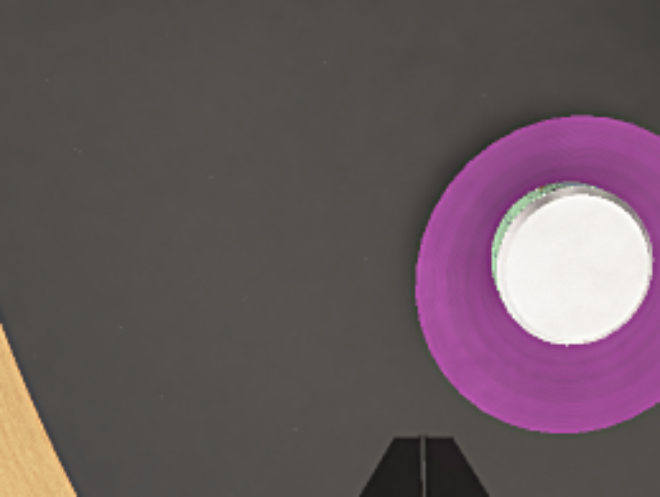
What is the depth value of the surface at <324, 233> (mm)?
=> 364 mm.
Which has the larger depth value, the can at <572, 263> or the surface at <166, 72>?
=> The surface at <166, 72>.
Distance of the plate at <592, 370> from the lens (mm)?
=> 351 mm.
